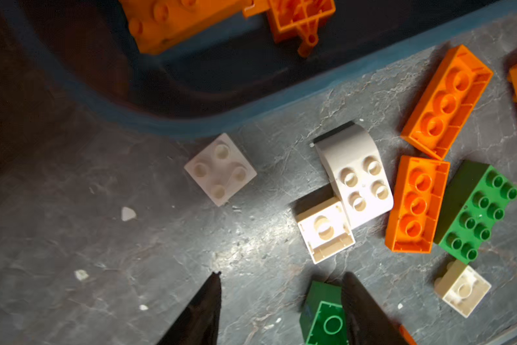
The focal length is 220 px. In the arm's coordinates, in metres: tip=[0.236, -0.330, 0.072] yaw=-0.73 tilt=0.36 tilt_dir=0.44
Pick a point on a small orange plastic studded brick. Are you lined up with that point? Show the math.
Small orange plastic studded brick: at (463, 76)
Spot straight below the gripper: (268, 223)
Offset right in the image ≈ 0.131 m
Offset up in the image ≈ 0.095 m
Image right, in the arm's axes = (cos(yaw), sin(yaw)) = (cos(-0.73), sin(-0.73)) = (0.745, -0.667)
Image up, in the arm's axes = (-sin(yaw), cos(yaw)) = (0.667, 0.745)
Move = offset right × image right + offset up × image up = 0.131 × (0.745, -0.667) + 0.095 × (0.667, 0.745) = (0.161, -0.017) m
Goal = tip + move = (0.236, -0.330) + (0.161, -0.017) = (0.397, -0.347) m
Length of the move = √(0.161² + (-0.017)²) = 0.162 m
Lined up (within 0.02 m)? 0.162 ≥ 0.02, so no
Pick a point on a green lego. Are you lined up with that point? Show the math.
Green lego: at (480, 191)
Spot straight below the gripper: (268, 223)
Offset right in the image ≈ 0.146 m
Offset up in the image ≈ 0.021 m
Image right, in the arm's axes = (cos(yaw), sin(yaw)) = (cos(-0.73), sin(-0.73)) = (0.745, -0.667)
Image up, in the arm's axes = (-sin(yaw), cos(yaw)) = (0.667, 0.745)
Move = offset right × image right + offset up × image up = 0.146 × (0.745, -0.667) + 0.021 × (0.667, 0.745) = (0.123, -0.082) m
Goal = tip + move = (0.236, -0.330) + (0.123, -0.082) = (0.359, -0.412) m
Length of the move = √(0.123² + (-0.082)²) = 0.148 m
Lined up (within 0.02 m)? 0.148 ≥ 0.02, so no
